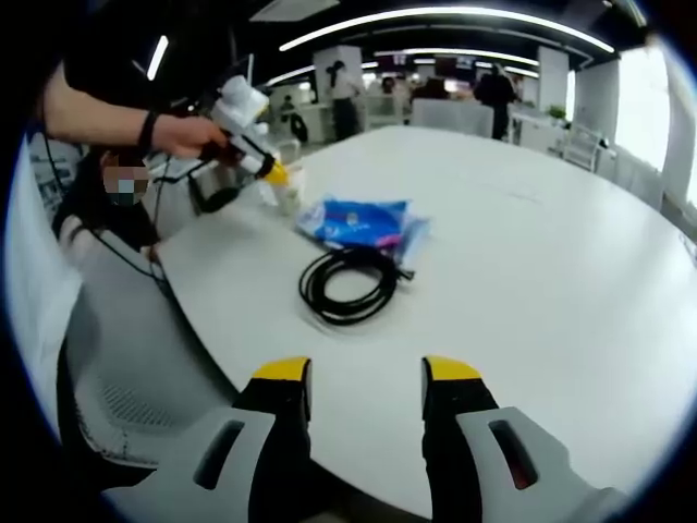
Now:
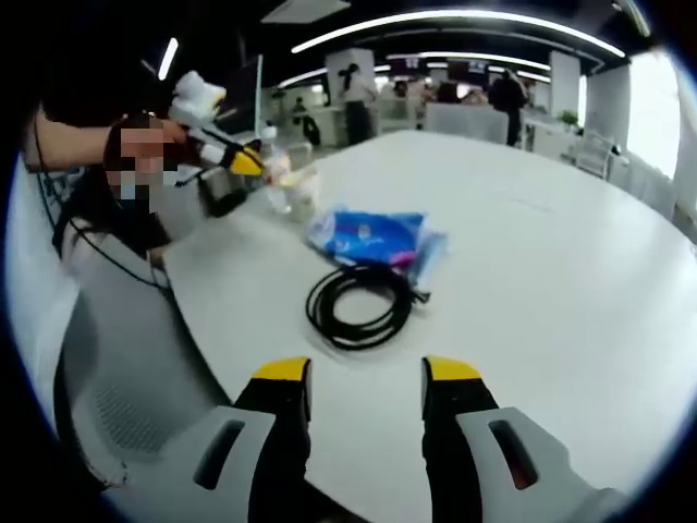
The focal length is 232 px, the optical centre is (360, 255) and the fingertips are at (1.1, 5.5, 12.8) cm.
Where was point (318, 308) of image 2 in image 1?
[310, 289]
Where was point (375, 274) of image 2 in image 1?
[362, 255]
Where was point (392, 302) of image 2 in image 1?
[379, 280]
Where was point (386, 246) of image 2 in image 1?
[372, 231]
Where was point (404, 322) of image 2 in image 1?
[390, 298]
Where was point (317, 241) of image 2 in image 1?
[307, 228]
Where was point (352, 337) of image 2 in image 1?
[341, 312]
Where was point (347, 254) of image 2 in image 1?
[337, 239]
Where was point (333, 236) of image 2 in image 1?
[323, 224]
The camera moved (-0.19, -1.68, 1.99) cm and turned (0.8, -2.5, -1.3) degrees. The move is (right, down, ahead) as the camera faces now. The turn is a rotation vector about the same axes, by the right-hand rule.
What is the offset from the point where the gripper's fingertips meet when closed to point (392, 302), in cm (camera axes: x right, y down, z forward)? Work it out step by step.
In image 1: (379, 280)
Lens distortion: small
Without the rotation = (379, 280) rotated by (-0.8, 2.5, 1.3) degrees = (389, 284)
Disparity in y = 284 - 302 = -18 px
Pixels from centre = 284 - 255 = 29 px
Depth = (focal length * move down - pixels from centre * move ahead) / disparity = (232 * (-1.68) - 29 * 1.99) / (-18) = (-389.76 - 57.71) / (-18) = -447.47 / (-18) = 24.9 cm
Right of the camera ≈ 3.5 cm
Down from the camera ≈ 5.2 cm
Offset = (right, down, depth) - fingertips = (3.5, 5.2, 24.9) - (1.1, 5.5, 12.8) = (2.4, -0.3, 12.1) cm
Between the fingers? no
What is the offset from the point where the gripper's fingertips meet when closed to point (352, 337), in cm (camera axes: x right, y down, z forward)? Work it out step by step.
In image 1: (341, 312)
Lens distortion: too large to triangulate
Depth ≈ 21.8 cm
Right of the camera ≈ -0.8 cm
Down from the camera ≈ 8.1 cm
Offset = (right, down, depth) - fingertips = (-0.8, 8.1, 21.8) - (1.1, 5.5, 12.8) = (-1.9, 2.6, 9.0) cm
Between the fingers? no
